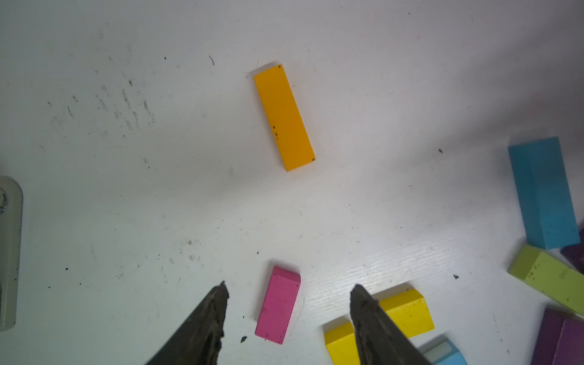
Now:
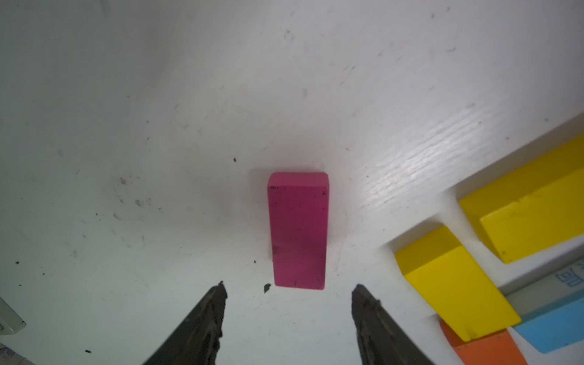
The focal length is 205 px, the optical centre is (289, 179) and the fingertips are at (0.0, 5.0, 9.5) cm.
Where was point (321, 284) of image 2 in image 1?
[281, 341]
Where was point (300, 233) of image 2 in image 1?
[280, 303]
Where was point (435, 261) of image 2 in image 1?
[341, 339]
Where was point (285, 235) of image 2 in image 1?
[272, 302]
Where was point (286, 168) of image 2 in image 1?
[282, 266]
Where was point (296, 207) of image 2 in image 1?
[282, 288]
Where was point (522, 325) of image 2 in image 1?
out of view
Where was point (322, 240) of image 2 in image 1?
[289, 312]
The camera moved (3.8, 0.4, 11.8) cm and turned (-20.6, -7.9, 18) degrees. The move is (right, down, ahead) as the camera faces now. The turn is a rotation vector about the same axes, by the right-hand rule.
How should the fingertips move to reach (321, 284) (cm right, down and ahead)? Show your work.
Match in image 1: (281, 341)
Lens distortion: small, but non-square pixels can throw off triangulation
Depth by eye ≈ 11.2 cm
Right of the camera ≈ 1.8 cm
Down from the camera ≈ 5.4 cm
From the fingertips = (right, down, depth) - fingertips = (1.8, 5.4, 11.2) - (0.0, 5.0, 9.5) = (1.8, 0.4, 1.7) cm
If I closed now, would that point be between the fingertips? maybe
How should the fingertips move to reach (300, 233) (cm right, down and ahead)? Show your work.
Match in image 1: (280, 303)
Lens distortion: small, but non-square pixels can throw off triangulation
Depth by eye ≈ 10.2 cm
Right of the camera ≈ 0.6 cm
Down from the camera ≈ 2.5 cm
From the fingertips = (right, down, depth) - fingertips = (0.6, 2.5, 10.2) - (0.0, 5.0, 9.5) = (0.6, -2.5, 0.7) cm
If I closed now, would that point be between the fingertips? no
